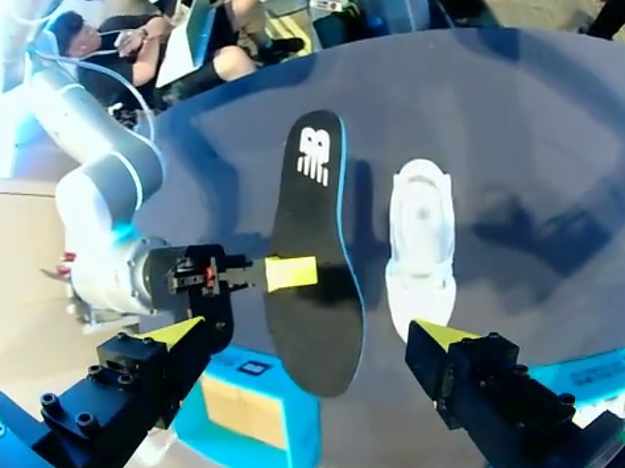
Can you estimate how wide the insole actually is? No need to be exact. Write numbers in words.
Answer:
six centimetres
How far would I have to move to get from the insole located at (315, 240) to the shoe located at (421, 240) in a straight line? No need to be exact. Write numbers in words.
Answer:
nineteen centimetres
